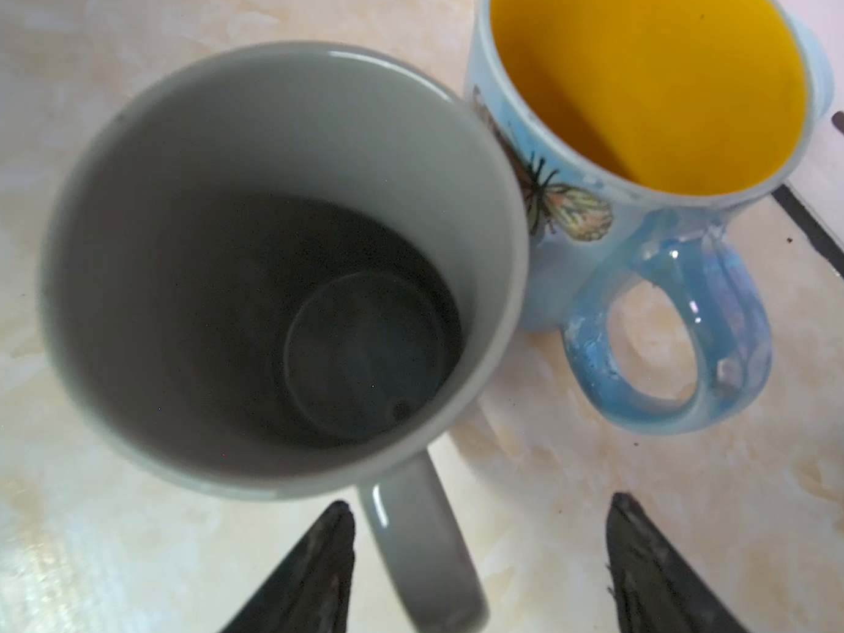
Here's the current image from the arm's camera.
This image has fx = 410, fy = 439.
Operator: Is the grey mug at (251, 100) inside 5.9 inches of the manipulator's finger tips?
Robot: yes
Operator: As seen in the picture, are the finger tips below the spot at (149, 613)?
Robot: No.
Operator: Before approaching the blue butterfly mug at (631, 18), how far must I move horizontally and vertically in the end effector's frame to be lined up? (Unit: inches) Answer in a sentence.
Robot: The gripper should go 1.9 inches to the right and 3.9 inches up.
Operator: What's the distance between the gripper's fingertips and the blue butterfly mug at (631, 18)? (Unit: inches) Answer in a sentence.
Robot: The distance from the fingertips to the blue butterfly mug at (631, 18) is 5.4 inches.
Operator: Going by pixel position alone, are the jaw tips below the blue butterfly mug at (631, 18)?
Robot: Yes.
